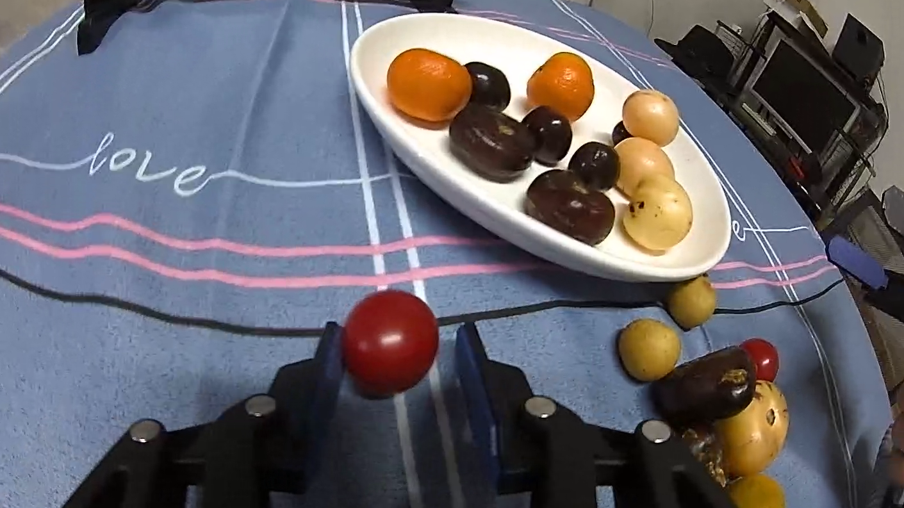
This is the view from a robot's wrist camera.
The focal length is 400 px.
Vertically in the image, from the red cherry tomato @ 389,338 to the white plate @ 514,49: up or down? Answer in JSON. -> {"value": "up"}
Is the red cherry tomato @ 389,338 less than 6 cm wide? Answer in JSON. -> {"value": true}
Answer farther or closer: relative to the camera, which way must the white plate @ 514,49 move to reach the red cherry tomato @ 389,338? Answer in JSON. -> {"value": "closer"}
